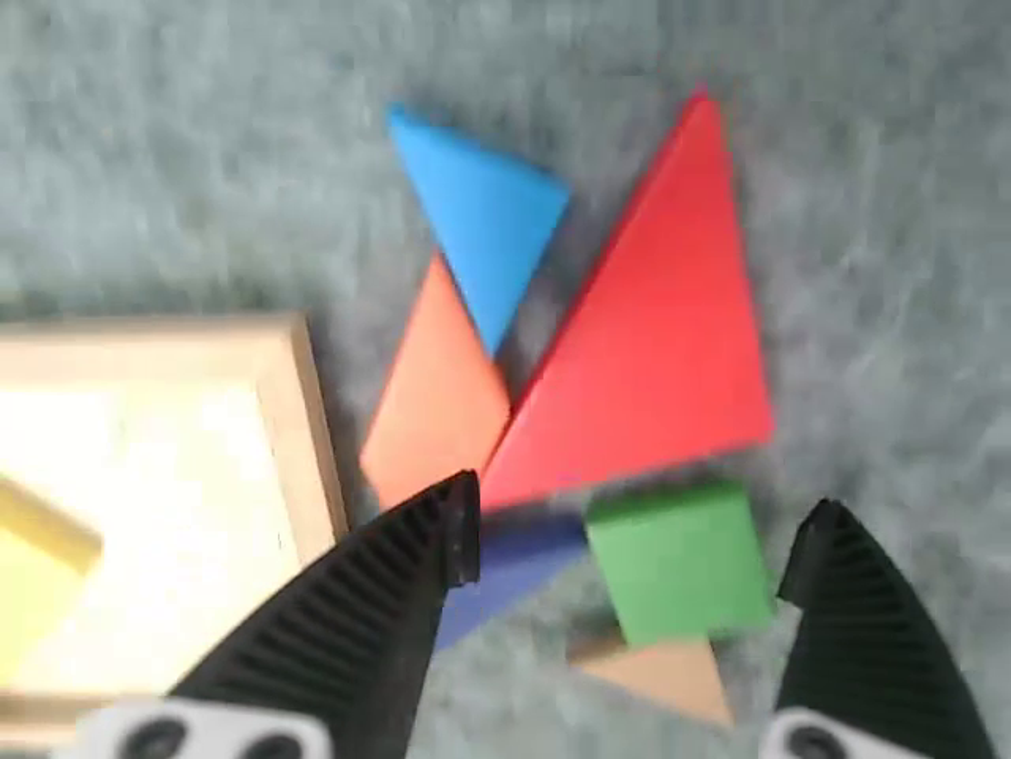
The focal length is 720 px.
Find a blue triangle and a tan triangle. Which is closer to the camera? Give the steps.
Blue triangle: at (482, 214), depth ≈ 12.7 cm
Tan triangle: at (664, 672), depth ≈ 17.9 cm
Depths: 12.7 < 17.9
Closer to the camera: blue triangle
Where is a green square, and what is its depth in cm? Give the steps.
Location: (683, 560)
Edges: (605, 581), (760, 545)
Apparent size = √((760 - 605)² + (581 - 545)²) = 159 px
True size ≈ 3.5 cm
Depth = focal length × true size / apparent size = 720 × 3.5 / 159 = 15.8 cm
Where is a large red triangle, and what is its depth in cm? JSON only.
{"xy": [648, 339], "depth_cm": 13.7}
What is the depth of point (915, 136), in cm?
12.6
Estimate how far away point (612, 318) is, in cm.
13.5
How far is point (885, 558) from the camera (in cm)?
10.2
